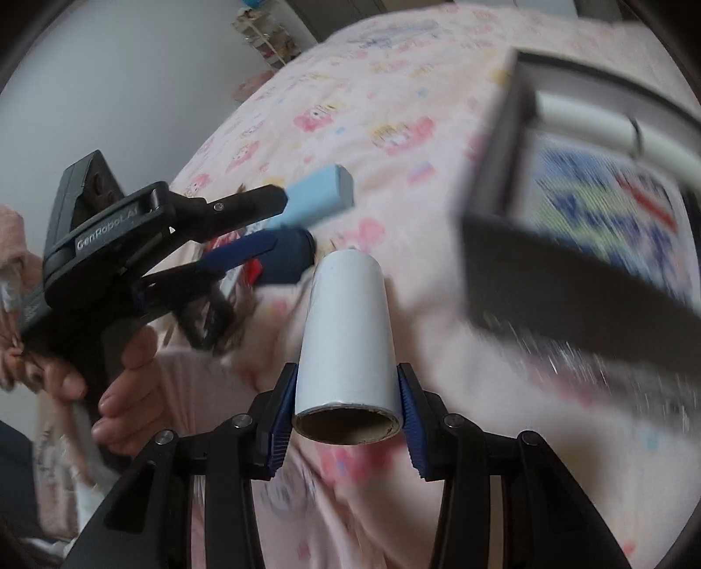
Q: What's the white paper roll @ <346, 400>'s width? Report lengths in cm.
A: 4.0cm
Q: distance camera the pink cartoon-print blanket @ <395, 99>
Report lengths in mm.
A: 322mm
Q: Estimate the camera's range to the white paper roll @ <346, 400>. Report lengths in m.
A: 0.086m
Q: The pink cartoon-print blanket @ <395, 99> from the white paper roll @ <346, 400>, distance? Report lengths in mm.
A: 415mm
